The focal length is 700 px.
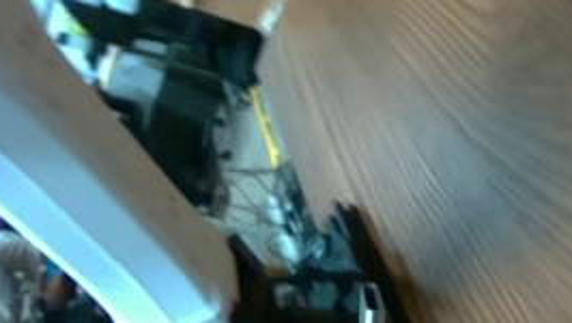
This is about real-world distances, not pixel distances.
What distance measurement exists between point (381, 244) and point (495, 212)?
0.138 meters

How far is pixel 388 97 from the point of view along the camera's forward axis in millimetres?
577

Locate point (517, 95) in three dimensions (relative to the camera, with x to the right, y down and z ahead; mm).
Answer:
(142, -40, 414)

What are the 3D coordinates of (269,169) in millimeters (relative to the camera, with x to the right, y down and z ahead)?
(-64, 37, 3391)

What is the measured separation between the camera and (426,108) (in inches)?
20.17

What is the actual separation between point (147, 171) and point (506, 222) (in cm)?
20.4

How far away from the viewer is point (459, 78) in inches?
18.87

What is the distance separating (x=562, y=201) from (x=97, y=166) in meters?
0.232

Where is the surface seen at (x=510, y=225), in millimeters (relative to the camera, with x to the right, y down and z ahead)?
(132, 37, 394)

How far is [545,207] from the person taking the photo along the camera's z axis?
0.369m

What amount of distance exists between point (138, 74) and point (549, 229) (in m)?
3.397

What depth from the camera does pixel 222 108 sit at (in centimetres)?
366.9

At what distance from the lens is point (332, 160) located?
65.6 centimetres

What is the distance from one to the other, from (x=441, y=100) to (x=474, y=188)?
86mm

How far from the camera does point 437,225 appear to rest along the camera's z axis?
466mm

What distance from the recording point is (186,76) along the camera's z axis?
12.055ft

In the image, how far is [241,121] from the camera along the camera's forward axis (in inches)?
142.51
